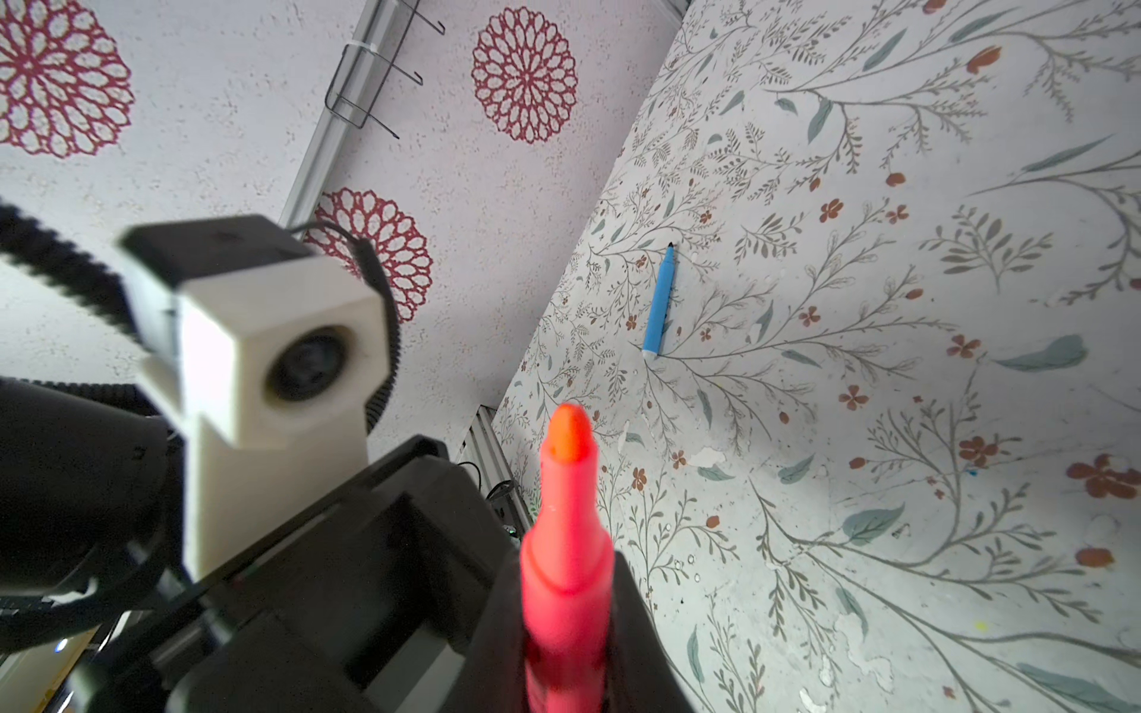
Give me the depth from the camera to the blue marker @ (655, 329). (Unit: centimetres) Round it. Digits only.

39

